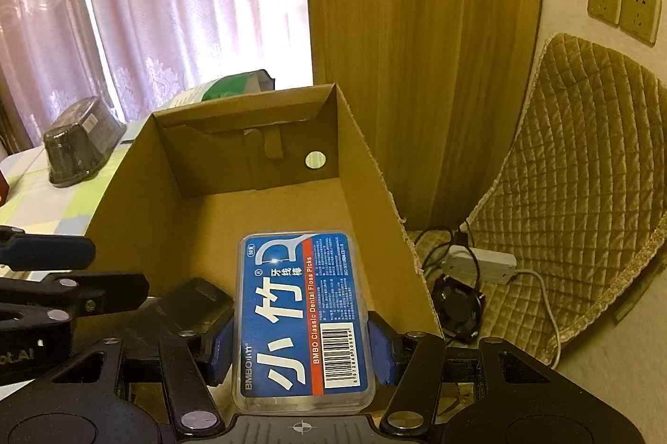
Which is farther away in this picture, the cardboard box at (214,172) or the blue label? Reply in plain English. The cardboard box is further.
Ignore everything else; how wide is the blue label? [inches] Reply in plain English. It measures about 1.7 in.
